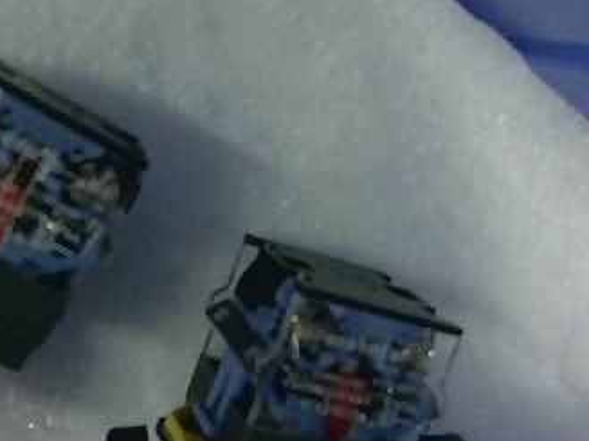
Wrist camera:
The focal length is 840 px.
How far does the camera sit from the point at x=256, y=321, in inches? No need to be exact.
It's about 6 in away.
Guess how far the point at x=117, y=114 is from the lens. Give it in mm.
I'd say 154 mm.
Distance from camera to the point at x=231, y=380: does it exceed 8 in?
no
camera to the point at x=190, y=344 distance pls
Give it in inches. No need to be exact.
Maybe 7 in.
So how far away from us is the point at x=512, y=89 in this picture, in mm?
It's 168 mm away.
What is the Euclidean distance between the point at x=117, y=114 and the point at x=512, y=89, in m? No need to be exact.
~0.08 m
